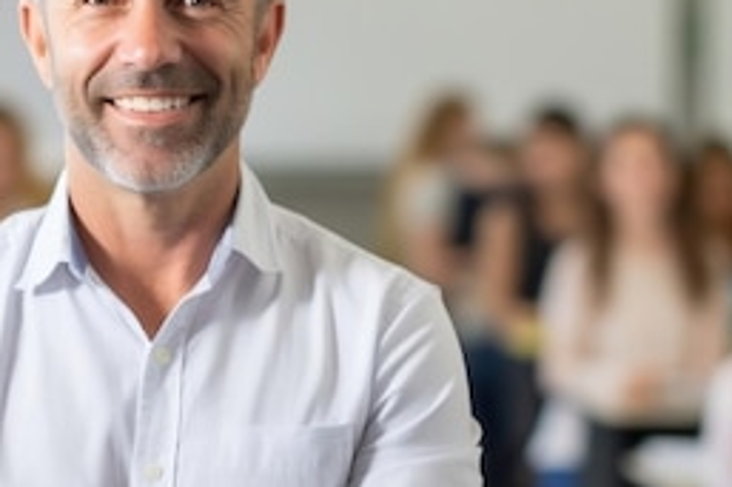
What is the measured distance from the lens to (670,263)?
6564 millimetres

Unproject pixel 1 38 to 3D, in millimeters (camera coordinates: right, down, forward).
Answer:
(-1700, -957, 11459)

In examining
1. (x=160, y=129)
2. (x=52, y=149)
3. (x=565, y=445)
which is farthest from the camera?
(x=52, y=149)

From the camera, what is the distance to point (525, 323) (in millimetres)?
8077

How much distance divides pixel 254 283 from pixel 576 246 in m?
4.84

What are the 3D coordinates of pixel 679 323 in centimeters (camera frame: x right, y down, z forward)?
(83, 21, 659)

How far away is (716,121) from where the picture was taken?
1177 cm

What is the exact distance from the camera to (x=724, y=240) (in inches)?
304

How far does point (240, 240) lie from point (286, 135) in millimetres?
9766

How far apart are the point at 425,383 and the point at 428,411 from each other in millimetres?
22

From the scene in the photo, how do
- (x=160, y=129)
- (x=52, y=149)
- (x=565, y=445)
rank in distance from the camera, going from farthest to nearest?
(x=52, y=149) → (x=565, y=445) → (x=160, y=129)

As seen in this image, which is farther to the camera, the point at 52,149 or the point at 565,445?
the point at 52,149

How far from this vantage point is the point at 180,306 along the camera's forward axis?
71.8 inches

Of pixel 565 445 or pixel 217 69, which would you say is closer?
pixel 217 69

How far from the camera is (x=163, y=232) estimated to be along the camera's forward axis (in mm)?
1857

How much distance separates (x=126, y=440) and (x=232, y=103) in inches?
10.4

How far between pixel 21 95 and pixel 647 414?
18.9ft

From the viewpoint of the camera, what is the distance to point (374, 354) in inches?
72.4

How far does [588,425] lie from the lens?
6.35m

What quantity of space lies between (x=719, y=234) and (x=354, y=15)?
4.26 metres

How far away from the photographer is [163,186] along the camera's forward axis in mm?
1774

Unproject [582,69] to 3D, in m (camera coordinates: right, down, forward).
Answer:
(1.02, -0.82, 11.73)

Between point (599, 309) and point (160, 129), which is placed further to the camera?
point (599, 309)
